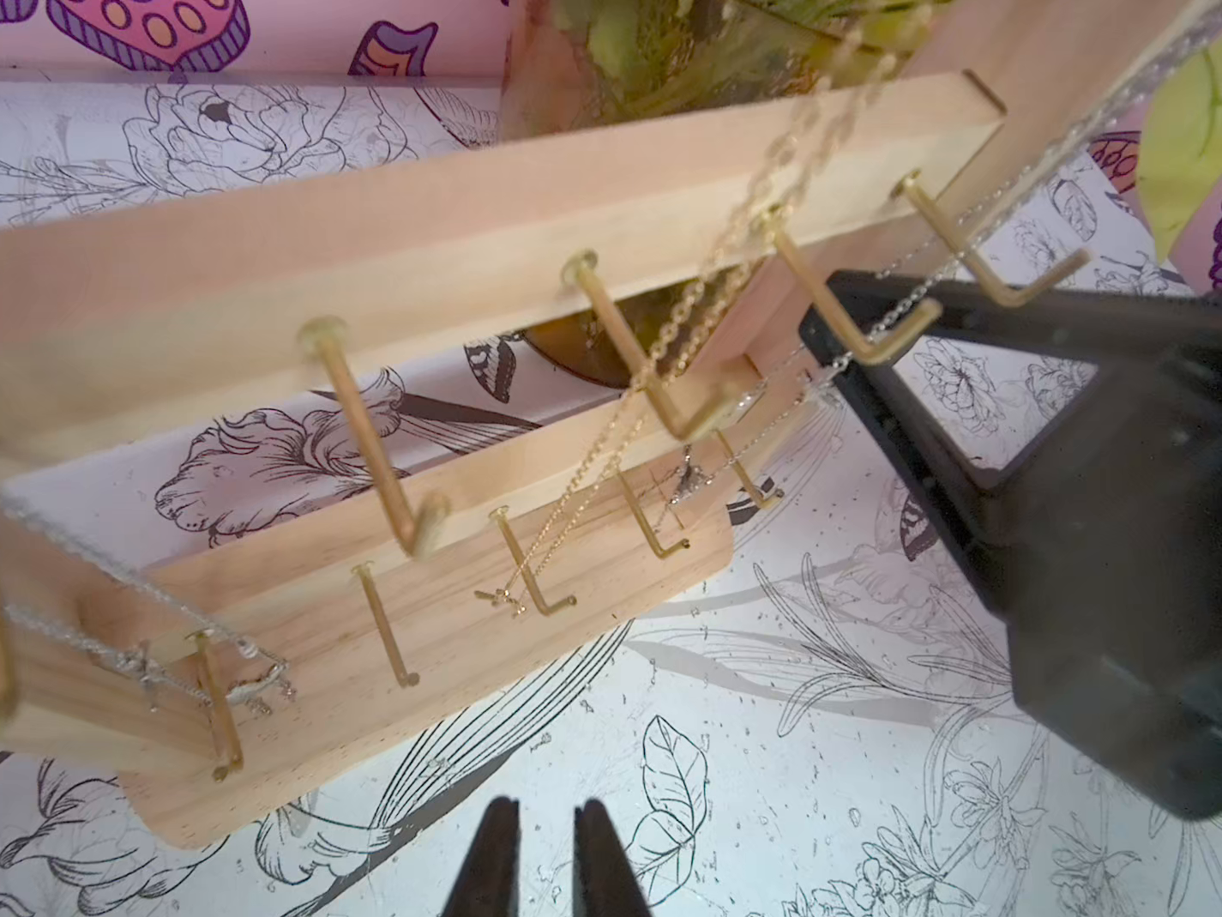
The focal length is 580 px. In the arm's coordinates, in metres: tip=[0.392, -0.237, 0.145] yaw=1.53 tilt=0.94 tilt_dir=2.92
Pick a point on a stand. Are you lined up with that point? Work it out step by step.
Stand: pixel (291, 239)
Where the gripper would land if lowered vertically: (552, 831)
Offset right in the image: about -0.043 m
Offset up in the image: about 0.060 m
Image right, in the arm's axes = (cos(yaw), sin(yaw)) = (cos(1.53), sin(1.53)) = (0.041, 0.999)
Image up, in the arm's axes = (-sin(yaw), cos(yaw)) = (-0.999, 0.041)
Move = offset right * image right + offset up * image up = -0.043 * (0.041, 0.999) + 0.060 * (-0.999, 0.041) = (-0.062, -0.040) m
Target = tip + move = (0.392, -0.237) + (-0.062, -0.040) = (0.330, -0.277) m
Length of the move = sqrt((-0.062)^2 + (-0.040)^2) = 0.074 m
Lined up (within 0.02 m)? 0.074 >= 0.02, so no
